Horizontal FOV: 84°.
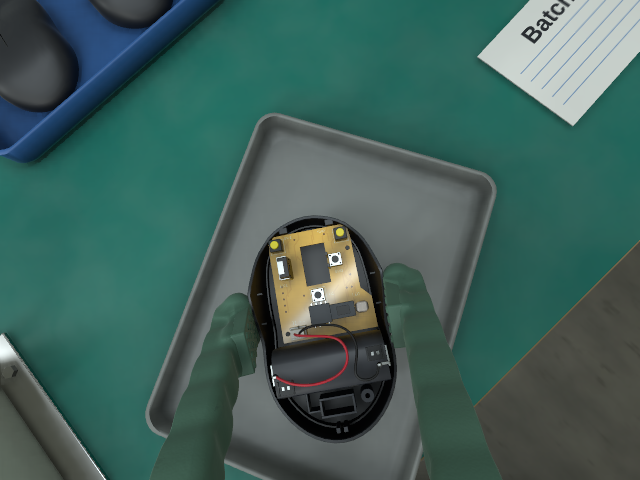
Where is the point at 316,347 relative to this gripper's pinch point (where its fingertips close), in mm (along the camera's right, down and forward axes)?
(-2, 18, -10)

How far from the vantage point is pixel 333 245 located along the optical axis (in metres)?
0.175

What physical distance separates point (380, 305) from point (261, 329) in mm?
57

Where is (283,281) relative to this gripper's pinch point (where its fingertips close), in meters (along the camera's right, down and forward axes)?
(-0.018, -0.010, 0.004)

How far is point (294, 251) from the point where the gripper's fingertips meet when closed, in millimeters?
29

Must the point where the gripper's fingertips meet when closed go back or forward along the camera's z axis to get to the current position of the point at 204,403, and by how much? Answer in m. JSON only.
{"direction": "back", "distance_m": 0.073}

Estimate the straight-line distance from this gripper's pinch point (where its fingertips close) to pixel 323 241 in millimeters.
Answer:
30

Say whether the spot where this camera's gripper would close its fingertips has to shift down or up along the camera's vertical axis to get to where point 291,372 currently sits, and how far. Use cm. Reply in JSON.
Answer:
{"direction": "down", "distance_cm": 2.8}

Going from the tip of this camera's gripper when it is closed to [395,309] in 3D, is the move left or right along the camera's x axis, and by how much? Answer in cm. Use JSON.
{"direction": "right", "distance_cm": 2.8}

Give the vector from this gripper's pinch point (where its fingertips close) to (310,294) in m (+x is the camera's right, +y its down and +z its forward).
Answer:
(-0.005, -0.004, 0.001)

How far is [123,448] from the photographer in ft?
0.714

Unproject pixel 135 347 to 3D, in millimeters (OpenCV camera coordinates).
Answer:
(-118, 69, 227)

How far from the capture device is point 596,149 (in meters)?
0.224

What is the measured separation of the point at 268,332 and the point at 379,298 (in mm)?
56

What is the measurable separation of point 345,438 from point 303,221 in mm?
102

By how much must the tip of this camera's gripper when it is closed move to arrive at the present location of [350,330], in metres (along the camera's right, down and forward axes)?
(0.014, 0.012, -0.003)

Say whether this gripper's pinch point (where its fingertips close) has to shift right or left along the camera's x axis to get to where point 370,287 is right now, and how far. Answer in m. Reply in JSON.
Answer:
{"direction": "right", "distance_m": 0.025}

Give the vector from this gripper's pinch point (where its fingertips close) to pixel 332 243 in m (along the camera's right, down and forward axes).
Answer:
(0.006, -0.029, 0.005)

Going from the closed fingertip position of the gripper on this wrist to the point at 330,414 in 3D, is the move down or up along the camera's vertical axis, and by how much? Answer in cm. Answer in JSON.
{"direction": "down", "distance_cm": 4.8}

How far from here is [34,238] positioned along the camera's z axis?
0.800ft
